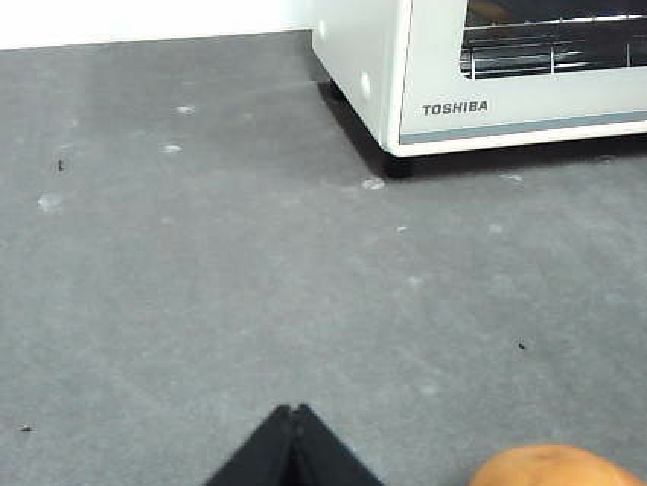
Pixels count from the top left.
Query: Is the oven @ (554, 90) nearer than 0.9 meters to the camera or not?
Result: yes
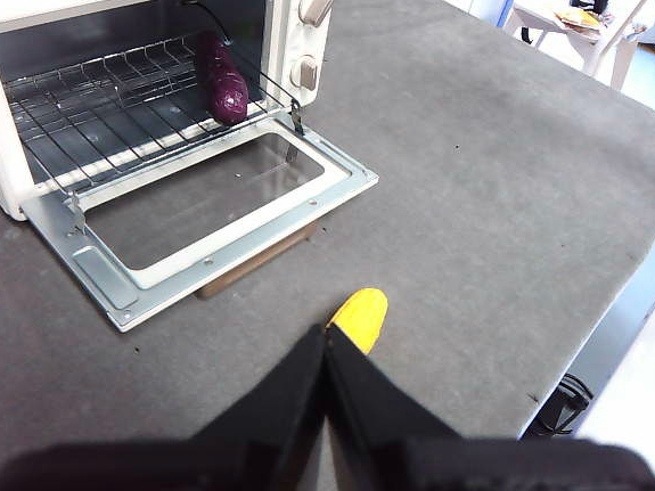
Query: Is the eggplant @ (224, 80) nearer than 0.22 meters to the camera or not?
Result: no
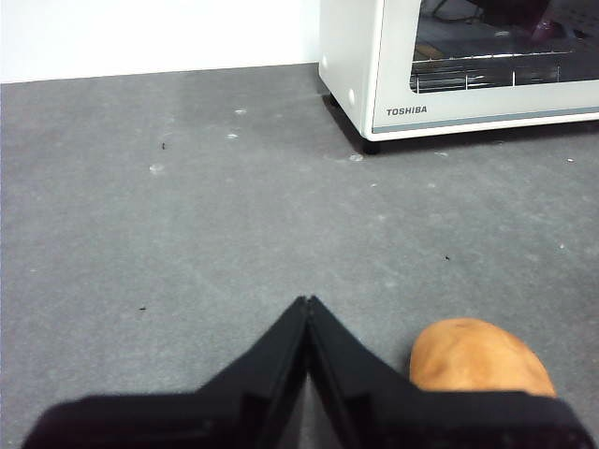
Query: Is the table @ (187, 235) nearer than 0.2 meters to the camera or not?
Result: no
